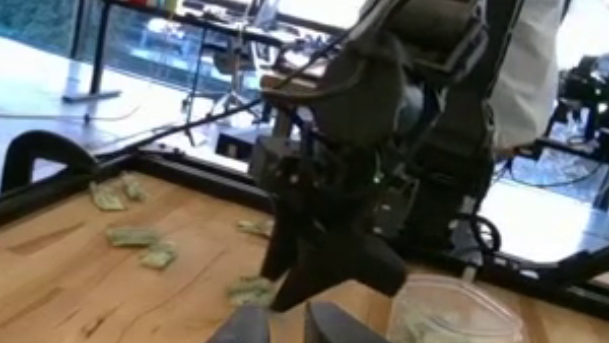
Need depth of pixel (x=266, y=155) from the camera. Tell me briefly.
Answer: About 49.9 centimetres from the camera.
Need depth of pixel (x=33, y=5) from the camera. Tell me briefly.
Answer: About 417.2 centimetres from the camera.
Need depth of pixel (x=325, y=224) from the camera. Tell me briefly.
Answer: About 49.8 centimetres from the camera.
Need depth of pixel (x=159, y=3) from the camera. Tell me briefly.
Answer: About 376.2 centimetres from the camera.
